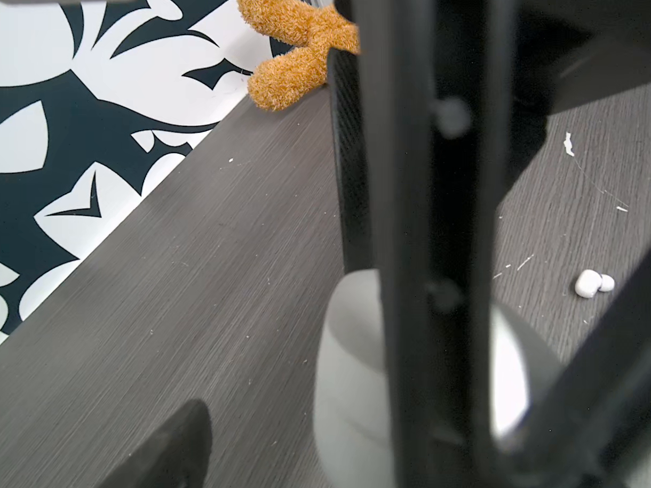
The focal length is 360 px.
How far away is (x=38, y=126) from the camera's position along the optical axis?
20.01 inches

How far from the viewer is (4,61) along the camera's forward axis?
46.8 centimetres

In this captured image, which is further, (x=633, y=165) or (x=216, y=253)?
(x=216, y=253)

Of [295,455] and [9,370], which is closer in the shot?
[295,455]

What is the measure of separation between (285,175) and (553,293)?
348 mm

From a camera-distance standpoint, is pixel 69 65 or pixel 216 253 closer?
pixel 216 253

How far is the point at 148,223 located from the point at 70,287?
0.12 metres

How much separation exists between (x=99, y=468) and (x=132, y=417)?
0.132 feet

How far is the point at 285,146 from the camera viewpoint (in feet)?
1.76

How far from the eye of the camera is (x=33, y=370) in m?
0.45

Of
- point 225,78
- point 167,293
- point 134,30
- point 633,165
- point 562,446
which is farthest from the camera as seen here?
point 225,78

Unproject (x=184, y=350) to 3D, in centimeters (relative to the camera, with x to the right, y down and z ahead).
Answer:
(-14.2, 10.0, 38.9)

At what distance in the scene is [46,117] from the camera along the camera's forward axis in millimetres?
513

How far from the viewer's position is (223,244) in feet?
1.52

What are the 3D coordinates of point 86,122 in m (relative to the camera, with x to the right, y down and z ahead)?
(-0.349, -0.170, 0.549)

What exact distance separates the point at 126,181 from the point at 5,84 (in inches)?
7.11

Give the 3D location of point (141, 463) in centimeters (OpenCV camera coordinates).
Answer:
(-3.5, 3.9, 7.5)

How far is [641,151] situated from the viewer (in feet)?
1.03

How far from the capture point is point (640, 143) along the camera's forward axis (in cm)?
32.0

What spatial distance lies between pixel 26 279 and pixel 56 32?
1.047 feet

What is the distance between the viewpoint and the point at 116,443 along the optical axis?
0.36 metres

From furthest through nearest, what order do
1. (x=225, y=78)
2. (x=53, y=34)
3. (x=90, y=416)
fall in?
(x=225, y=78), (x=53, y=34), (x=90, y=416)

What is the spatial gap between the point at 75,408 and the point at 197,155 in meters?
0.37
